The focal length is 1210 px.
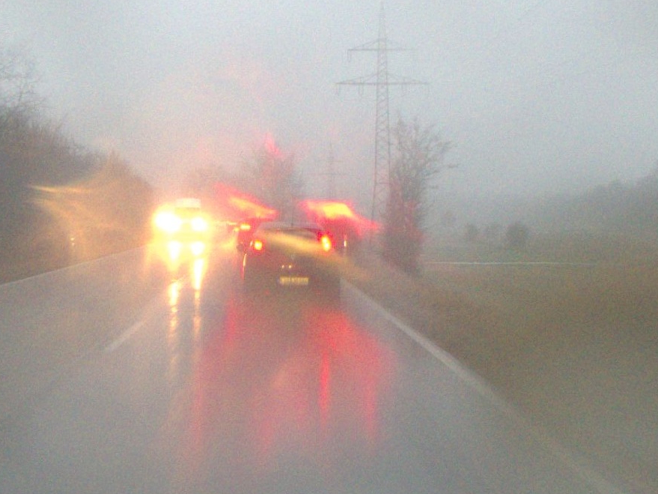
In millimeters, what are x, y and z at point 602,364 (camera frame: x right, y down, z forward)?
(2895, 1186, 12918)

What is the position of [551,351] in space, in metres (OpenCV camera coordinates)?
(2.52, 1.13, 13.81)

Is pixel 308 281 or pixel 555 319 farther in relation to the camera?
pixel 308 281

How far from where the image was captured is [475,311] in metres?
17.9

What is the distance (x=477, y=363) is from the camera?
44.4ft

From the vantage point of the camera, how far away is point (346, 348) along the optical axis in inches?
774

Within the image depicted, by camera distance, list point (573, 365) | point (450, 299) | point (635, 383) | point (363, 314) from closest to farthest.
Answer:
point (635, 383) → point (573, 365) → point (363, 314) → point (450, 299)

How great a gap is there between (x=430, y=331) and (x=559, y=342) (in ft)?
10.7

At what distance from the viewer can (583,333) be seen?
53.2 feet

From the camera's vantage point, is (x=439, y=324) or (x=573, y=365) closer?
(x=573, y=365)

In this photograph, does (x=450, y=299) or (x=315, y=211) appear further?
(x=450, y=299)

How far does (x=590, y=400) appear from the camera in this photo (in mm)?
10282

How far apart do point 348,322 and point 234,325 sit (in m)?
1.84

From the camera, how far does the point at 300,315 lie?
64.2ft

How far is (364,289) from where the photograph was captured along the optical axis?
64.0 ft

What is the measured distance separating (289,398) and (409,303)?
3.26 m

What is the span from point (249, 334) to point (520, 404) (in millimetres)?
9787

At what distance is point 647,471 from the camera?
7707 mm

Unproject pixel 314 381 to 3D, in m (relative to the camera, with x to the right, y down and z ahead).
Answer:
(-0.23, 2.06, 19.46)

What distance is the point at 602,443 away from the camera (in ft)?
28.2

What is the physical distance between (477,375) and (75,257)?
3102cm

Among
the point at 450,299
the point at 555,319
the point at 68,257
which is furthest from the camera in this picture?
the point at 68,257

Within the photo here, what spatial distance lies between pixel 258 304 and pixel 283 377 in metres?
1.18
